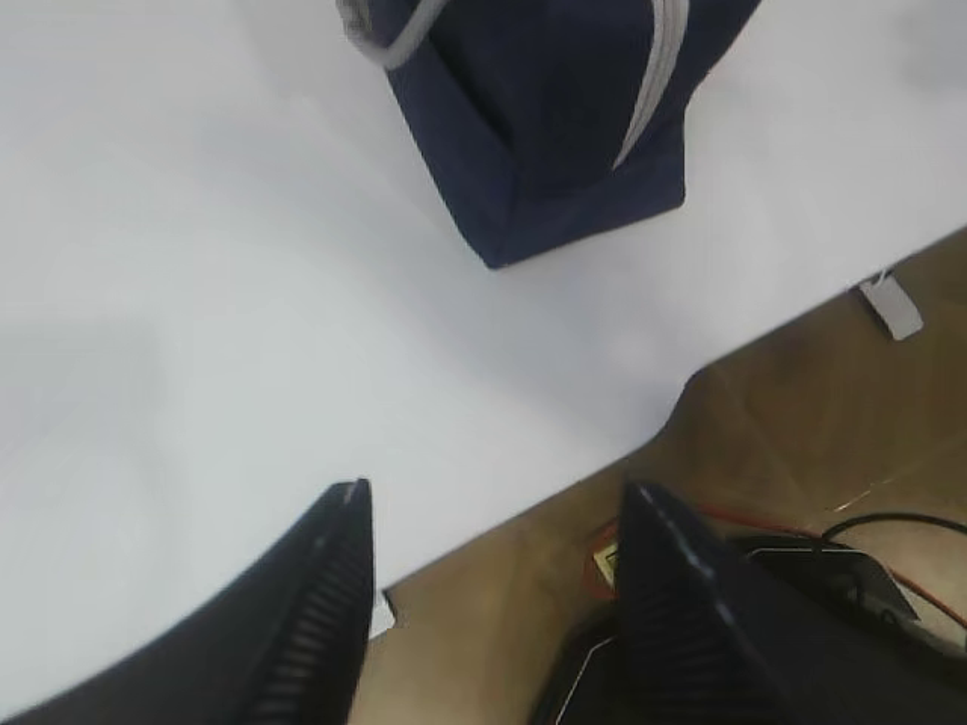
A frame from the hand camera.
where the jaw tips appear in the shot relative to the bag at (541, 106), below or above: Below
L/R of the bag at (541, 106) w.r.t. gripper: Right
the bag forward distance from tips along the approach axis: 235 mm
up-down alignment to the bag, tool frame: 54 mm up
